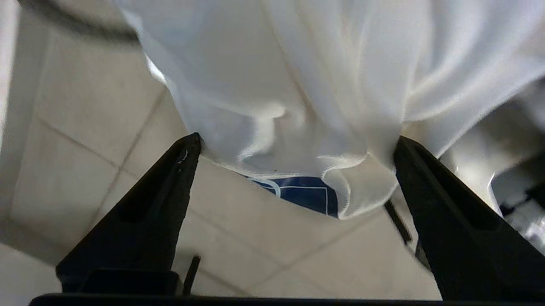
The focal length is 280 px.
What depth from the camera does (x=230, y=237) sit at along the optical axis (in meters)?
0.834

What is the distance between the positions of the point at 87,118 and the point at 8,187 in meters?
0.373

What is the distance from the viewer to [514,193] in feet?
1.135

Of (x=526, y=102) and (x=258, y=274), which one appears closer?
(x=526, y=102)

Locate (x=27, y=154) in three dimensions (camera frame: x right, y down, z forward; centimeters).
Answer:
(-65.5, -0.2, 72.6)

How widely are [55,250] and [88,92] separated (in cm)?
70.7

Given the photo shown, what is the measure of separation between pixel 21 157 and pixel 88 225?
0.282 meters

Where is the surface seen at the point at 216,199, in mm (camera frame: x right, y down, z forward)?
(-155, 121, 754)

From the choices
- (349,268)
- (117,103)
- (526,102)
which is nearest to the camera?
(526,102)

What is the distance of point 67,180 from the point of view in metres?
0.772

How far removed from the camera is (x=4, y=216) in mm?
868

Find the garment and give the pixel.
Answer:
(306, 85)

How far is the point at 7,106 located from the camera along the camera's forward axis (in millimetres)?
567

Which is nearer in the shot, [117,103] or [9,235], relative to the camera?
[117,103]

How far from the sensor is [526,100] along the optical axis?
0.921 feet

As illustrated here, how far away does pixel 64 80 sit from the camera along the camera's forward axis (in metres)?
0.598

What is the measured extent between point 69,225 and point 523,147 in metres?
1.129

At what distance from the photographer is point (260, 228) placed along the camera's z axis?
79.7 cm
